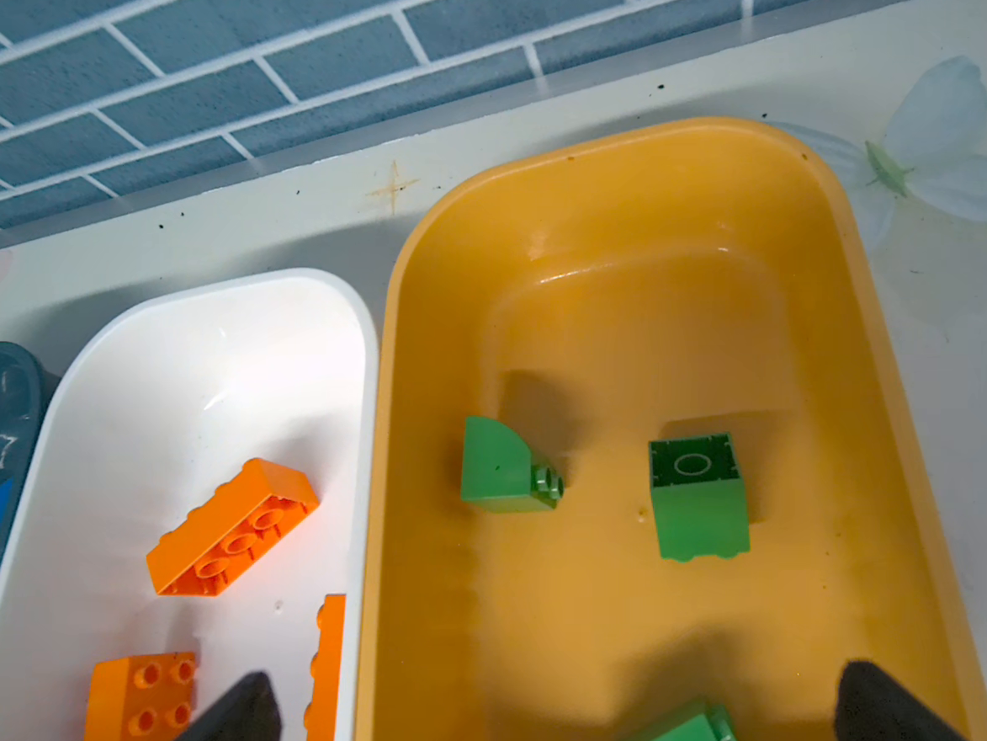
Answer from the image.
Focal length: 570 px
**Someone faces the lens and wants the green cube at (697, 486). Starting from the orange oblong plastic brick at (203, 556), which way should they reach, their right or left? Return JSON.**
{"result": "left"}

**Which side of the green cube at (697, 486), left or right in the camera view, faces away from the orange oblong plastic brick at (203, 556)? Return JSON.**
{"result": "right"}

